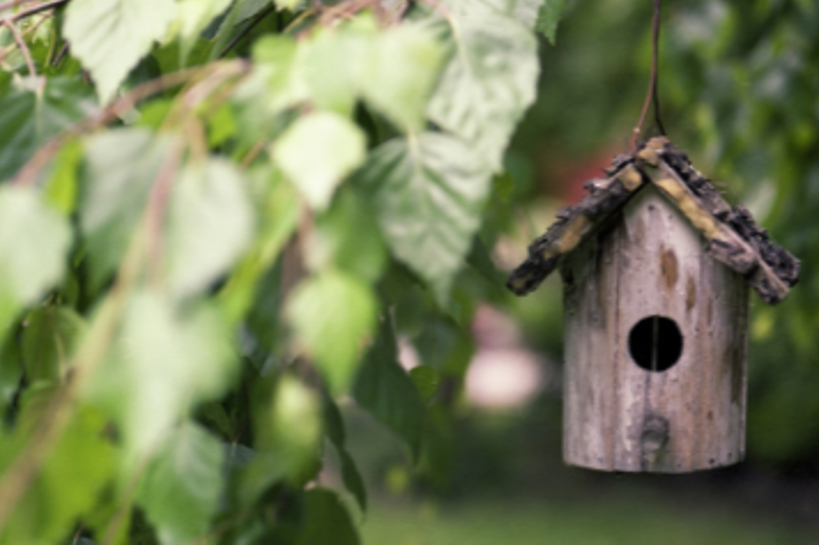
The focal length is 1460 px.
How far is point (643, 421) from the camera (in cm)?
77.6
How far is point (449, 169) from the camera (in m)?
0.486
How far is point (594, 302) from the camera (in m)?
0.786
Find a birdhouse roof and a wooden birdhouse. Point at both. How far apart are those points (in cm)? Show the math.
Birdhouse roof: at (691, 203), depth ≈ 75.2 cm
Wooden birdhouse: at (656, 313), depth ≈ 77.7 cm
Difference across the image ≈ 6.0 cm
Depth difference = 77.7 − 75.2 = 2.5 cm
Straight-line distance = √(difference across the image² + depth difference²) = √(6.0² + 2.5²) = 6.5 cm
